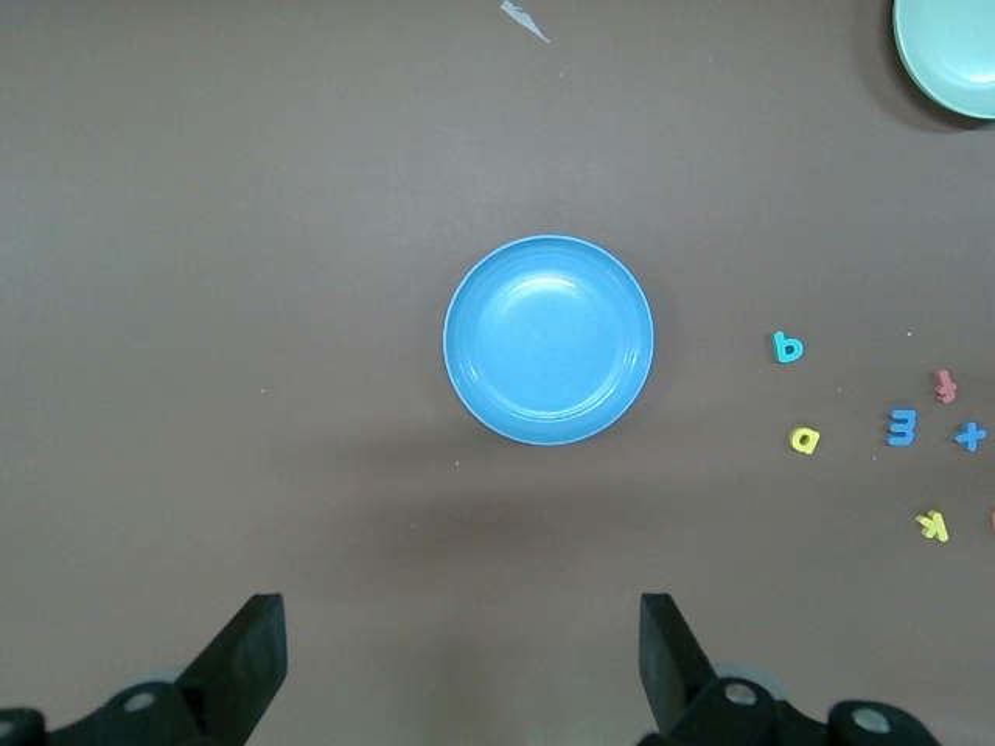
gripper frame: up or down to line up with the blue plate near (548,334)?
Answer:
up
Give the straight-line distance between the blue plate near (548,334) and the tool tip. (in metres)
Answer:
approximately 0.432 metres
